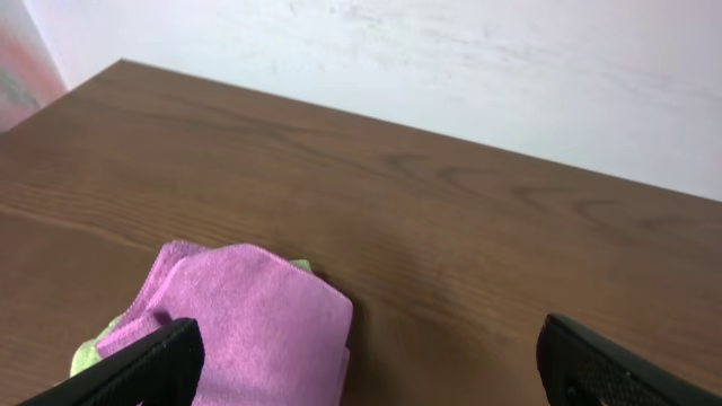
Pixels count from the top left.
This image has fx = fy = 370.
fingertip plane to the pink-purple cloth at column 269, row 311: 129 mm
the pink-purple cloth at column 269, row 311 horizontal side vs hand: left
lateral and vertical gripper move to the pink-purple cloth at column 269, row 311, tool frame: 67 mm left, 112 mm down
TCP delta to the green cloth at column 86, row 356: 213 mm left, 156 mm down, 126 mm forward
